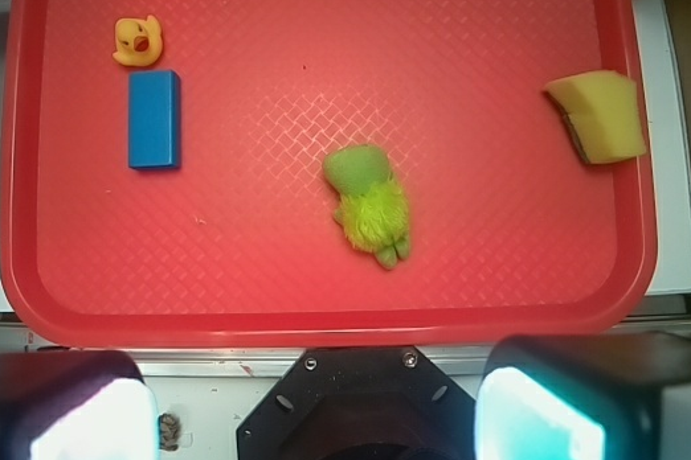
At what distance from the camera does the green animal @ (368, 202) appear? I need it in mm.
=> 253 millimetres.
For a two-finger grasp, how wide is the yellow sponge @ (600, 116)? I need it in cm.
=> 4.2 centimetres.
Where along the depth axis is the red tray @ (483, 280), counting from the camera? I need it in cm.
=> 27.0 centimetres.
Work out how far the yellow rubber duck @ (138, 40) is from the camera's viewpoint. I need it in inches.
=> 10.6 inches.
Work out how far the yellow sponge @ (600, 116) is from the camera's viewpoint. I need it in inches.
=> 9.9 inches.
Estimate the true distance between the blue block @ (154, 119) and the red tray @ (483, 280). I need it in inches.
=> 9.0 inches.
